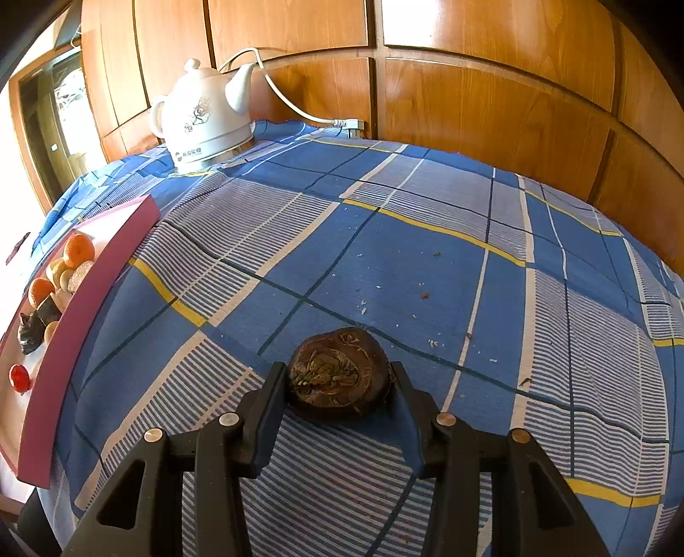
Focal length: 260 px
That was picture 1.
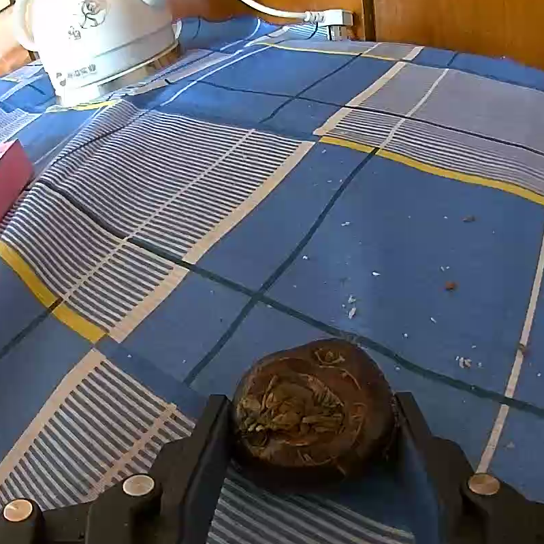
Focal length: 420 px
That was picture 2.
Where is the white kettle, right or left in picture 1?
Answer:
Left.
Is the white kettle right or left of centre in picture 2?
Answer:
Left.
